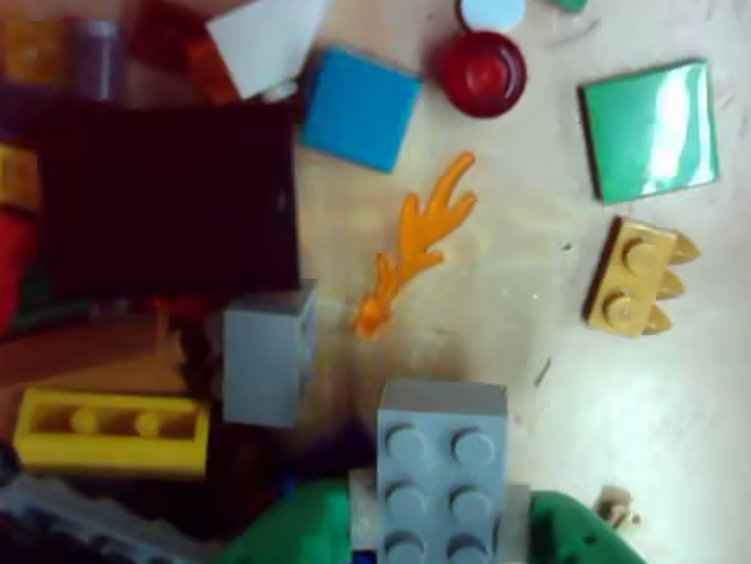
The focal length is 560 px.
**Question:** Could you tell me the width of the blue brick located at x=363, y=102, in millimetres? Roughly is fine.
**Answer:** ~20 mm.

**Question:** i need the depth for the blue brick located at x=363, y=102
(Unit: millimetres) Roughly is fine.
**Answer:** ~117 mm.

